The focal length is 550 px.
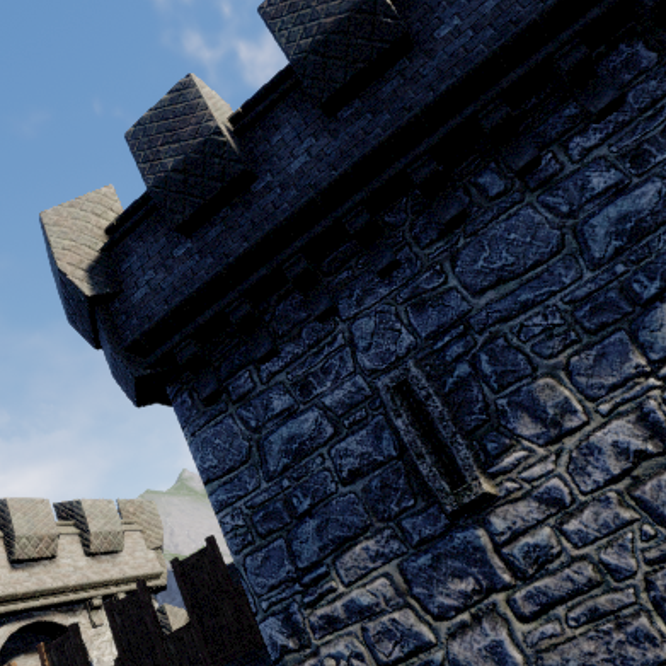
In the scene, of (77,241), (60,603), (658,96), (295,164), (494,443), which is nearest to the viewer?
(494,443)

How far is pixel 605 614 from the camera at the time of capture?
4.98m

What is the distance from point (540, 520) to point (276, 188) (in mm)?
5380

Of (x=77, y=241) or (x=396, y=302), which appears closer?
(x=396, y=302)

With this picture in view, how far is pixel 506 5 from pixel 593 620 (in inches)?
274

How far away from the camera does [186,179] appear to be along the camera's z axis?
312 inches

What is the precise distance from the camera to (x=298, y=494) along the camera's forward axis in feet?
22.3

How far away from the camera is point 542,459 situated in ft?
18.6

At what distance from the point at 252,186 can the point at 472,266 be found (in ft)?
10.7

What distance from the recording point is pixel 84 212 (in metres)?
9.22

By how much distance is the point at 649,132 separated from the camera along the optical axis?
6.28 meters

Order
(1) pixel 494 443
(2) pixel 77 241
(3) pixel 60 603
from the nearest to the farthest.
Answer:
(1) pixel 494 443 < (2) pixel 77 241 < (3) pixel 60 603

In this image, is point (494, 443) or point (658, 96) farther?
point (658, 96)

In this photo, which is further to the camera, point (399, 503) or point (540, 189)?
point (540, 189)

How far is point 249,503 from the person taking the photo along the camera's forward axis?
7.07m

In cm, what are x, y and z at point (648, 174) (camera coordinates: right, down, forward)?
(346, -169, 614)

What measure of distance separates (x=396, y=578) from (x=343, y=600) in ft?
2.40

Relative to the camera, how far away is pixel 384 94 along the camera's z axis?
7406 mm

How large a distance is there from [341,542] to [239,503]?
1.59 m

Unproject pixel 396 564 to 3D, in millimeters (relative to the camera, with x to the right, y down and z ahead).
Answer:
(737, 2713, 6004)

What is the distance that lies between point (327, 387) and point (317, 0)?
489 centimetres

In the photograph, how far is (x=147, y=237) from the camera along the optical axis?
8.58m

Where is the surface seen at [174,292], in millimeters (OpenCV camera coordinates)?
(-2243, -521, 8039)
